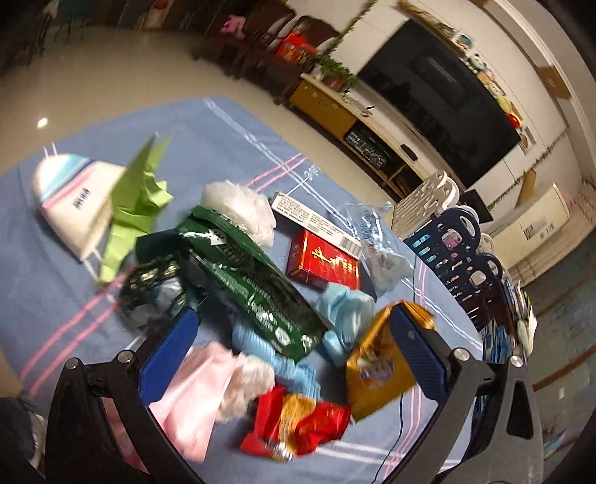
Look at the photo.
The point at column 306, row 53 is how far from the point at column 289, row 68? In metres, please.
Estimated: 0.240 m.

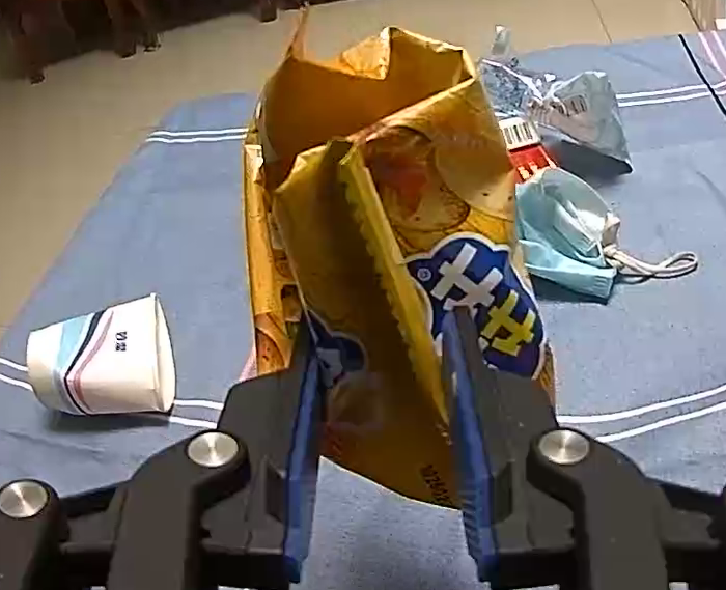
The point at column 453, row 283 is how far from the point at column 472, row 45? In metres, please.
Estimated: 1.718 m.

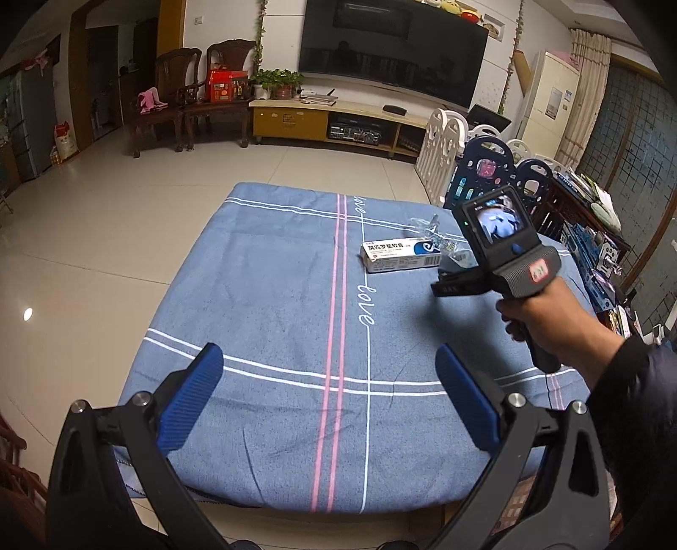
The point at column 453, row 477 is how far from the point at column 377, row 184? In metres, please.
Estimated: 1.687 m.

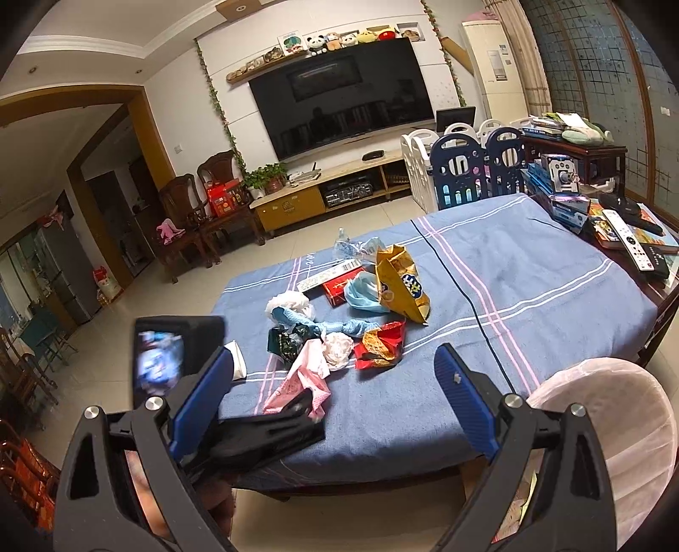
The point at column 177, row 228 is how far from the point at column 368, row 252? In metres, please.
Estimated: 2.894 m.

